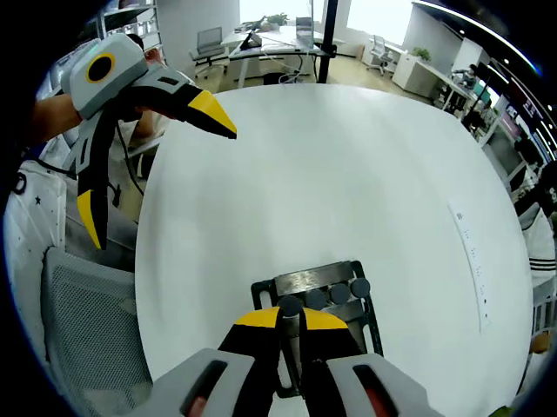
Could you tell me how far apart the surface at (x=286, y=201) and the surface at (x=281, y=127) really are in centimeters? 17 cm.
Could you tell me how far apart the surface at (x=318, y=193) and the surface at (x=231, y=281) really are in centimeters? 17 cm.
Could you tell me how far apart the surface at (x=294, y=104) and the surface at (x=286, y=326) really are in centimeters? 44 cm.
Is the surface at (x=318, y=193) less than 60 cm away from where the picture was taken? Yes.
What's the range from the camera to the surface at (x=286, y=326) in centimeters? 16 cm.
